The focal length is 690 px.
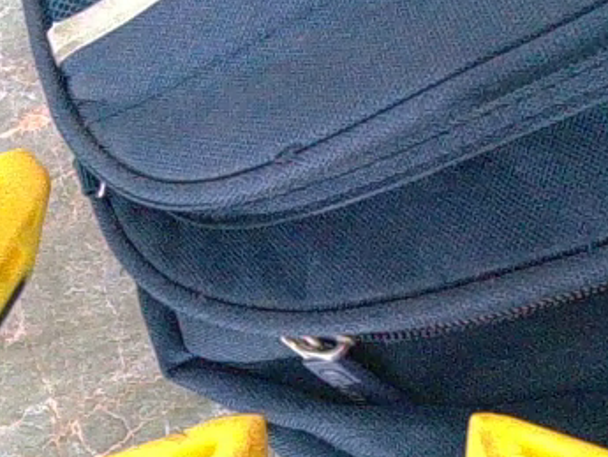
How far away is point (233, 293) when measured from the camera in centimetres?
14.6

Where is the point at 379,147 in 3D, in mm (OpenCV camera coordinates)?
(14, -15, 124)

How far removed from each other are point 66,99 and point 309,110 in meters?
0.064

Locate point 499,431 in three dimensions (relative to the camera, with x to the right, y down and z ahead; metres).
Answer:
(0.024, 0.024, 0.083)

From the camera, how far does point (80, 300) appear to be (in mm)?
291

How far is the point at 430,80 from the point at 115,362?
196 mm

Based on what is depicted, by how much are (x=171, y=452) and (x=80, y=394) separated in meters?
0.211

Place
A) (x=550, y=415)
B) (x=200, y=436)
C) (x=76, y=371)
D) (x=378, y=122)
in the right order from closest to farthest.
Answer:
(x=200, y=436)
(x=378, y=122)
(x=550, y=415)
(x=76, y=371)

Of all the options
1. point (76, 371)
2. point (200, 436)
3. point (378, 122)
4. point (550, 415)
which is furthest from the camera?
point (76, 371)

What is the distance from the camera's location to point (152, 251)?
0.159m

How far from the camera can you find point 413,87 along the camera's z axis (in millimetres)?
119

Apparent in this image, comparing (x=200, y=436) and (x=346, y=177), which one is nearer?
(x=200, y=436)

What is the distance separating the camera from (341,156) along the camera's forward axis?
125mm

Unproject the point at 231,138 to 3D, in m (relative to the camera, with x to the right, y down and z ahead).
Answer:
(-0.014, -0.018, 0.136)

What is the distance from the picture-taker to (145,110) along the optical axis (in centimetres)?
14.9

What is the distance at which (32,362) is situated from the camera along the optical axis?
29.5 centimetres

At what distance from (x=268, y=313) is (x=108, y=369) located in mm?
153

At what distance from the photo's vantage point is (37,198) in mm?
214

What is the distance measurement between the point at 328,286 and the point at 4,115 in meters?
0.272

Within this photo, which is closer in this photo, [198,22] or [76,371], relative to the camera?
[198,22]

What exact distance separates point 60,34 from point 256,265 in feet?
0.232

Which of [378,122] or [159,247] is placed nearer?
[378,122]

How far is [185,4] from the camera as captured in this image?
144 millimetres
